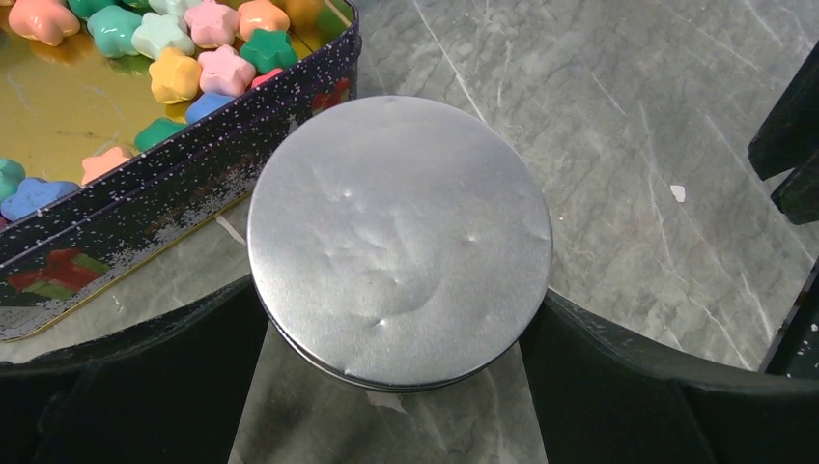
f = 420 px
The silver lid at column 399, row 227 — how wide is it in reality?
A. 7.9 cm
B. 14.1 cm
A.

